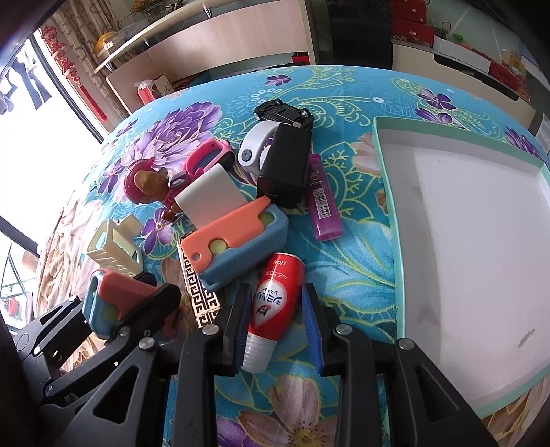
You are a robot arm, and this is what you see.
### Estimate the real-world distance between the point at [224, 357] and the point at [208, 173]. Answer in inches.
4.7 in or so.

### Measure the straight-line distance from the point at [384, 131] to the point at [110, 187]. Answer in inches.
My estimate is 14.3 in.

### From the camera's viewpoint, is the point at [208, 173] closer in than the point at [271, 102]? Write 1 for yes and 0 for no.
1

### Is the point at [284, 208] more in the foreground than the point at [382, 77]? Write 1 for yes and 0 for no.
1

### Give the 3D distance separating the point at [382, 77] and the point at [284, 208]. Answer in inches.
It comes to 11.2 in.

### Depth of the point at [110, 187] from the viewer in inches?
Roughly 9.7 in from the viewpoint.

